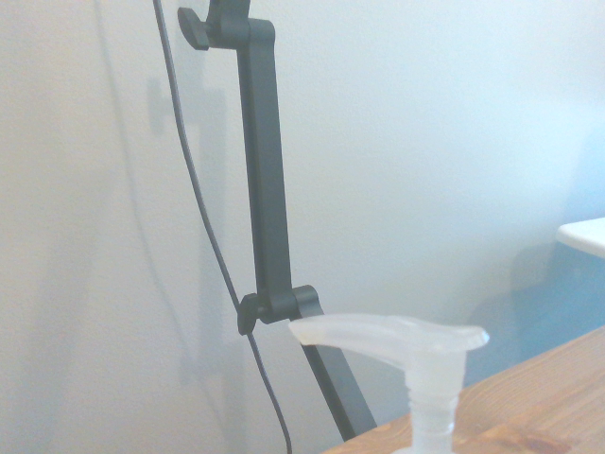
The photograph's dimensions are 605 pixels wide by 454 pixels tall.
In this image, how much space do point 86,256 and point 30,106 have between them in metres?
0.145

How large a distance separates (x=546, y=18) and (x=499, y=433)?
27.29 inches

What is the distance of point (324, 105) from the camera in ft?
2.211

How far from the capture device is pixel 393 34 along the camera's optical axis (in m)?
0.704

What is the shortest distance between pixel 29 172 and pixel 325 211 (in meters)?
0.345

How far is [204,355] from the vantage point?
65.9 centimetres

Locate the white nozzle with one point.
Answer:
[392, 337]

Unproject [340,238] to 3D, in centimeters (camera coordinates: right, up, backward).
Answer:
(5.4, -0.7, -74.7)

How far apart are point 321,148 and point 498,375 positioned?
1.096 ft

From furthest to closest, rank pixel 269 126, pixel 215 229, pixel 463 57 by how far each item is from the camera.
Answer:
pixel 463 57, pixel 215 229, pixel 269 126

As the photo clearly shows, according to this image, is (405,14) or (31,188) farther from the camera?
(405,14)

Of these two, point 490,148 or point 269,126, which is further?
point 490,148

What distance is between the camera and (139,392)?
62.2 cm

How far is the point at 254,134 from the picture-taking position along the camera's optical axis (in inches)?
18.55

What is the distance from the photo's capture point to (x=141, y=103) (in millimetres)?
544

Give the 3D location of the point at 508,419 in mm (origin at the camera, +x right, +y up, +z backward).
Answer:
(152, -136, -421)

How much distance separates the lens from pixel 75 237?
538 millimetres

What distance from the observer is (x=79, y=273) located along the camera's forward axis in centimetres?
54.8
